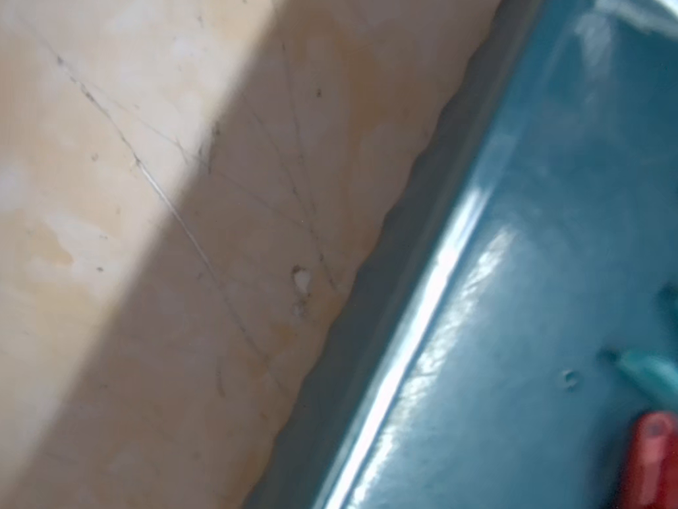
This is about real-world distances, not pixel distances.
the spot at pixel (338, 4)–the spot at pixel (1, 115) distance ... 10 cm.
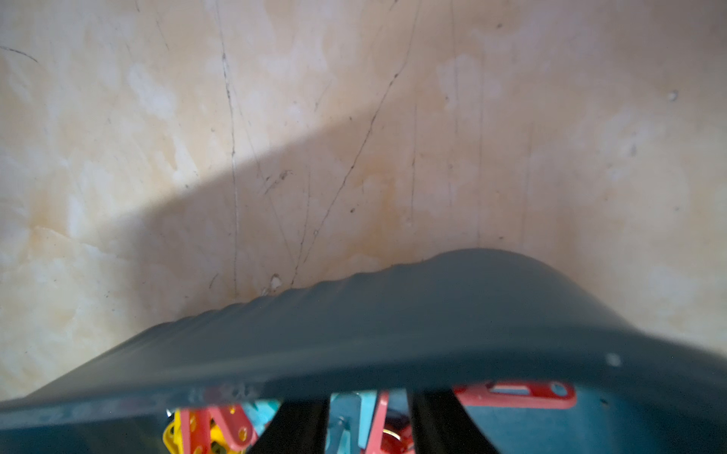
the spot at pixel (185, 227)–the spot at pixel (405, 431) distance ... 14 cm.
